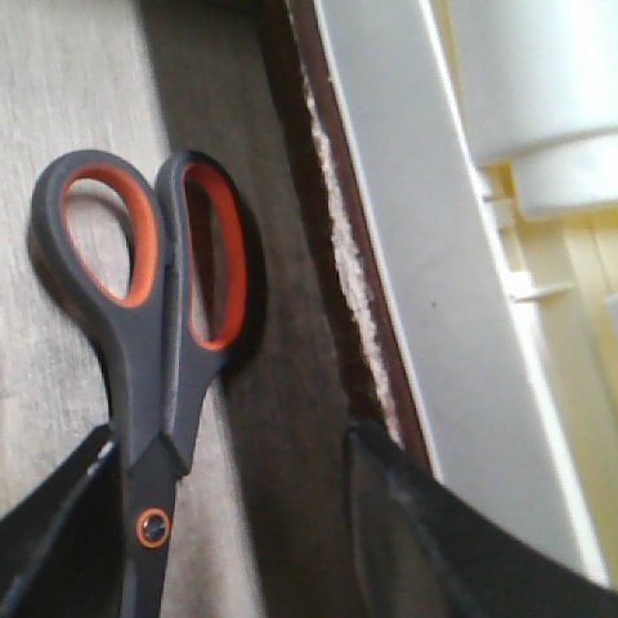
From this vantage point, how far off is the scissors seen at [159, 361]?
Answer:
Around 18.8 centimeters.
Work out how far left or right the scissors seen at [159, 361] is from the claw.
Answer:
Roughly 2.5 centimeters left.
